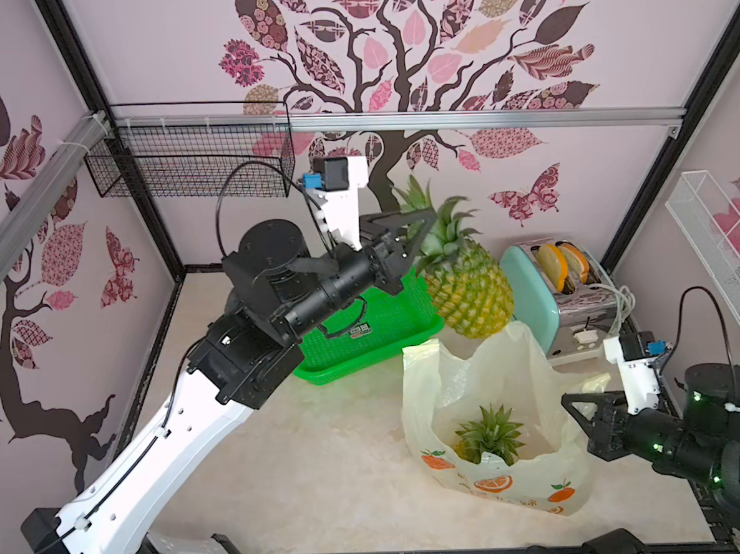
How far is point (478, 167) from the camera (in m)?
1.060
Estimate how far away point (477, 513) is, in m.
0.830
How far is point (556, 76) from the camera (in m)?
0.901
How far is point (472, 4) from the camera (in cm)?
80.0
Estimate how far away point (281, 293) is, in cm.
40.1
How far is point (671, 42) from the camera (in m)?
0.851
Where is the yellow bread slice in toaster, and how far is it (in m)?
(552, 260), 0.965 m
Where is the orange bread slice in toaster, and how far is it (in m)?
(578, 262), 0.966 m
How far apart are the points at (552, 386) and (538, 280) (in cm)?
24.1
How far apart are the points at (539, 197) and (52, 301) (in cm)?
106.6
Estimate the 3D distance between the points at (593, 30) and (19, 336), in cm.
113.1
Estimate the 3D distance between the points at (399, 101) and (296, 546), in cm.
88.0
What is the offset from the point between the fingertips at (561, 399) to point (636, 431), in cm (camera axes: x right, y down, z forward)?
3.8, 1.4, -11.0
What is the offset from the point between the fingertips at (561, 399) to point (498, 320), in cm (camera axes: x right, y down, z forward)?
-10.0, -10.9, -5.0
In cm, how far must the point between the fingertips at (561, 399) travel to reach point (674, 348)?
16.0
